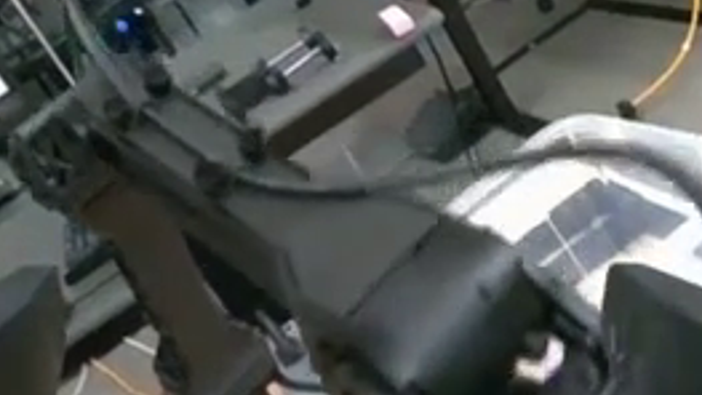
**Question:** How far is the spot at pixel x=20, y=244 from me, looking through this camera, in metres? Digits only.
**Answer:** 1.349

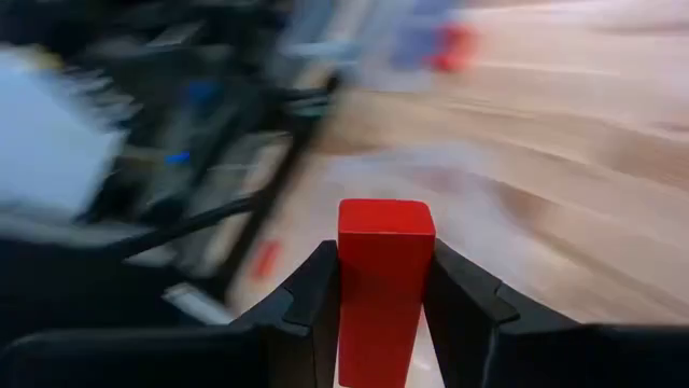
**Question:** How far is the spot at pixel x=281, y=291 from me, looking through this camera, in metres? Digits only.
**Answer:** 0.072

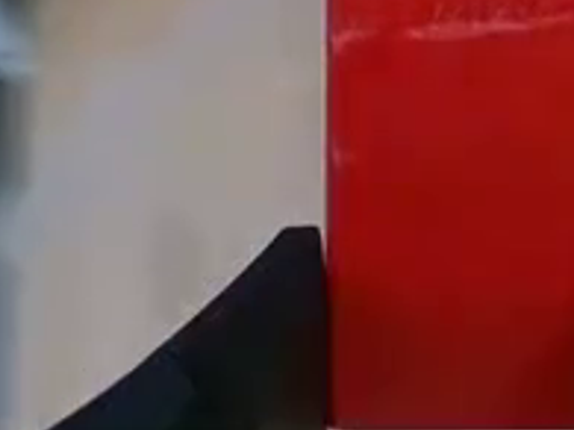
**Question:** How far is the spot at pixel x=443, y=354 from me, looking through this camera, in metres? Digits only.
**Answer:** 0.094

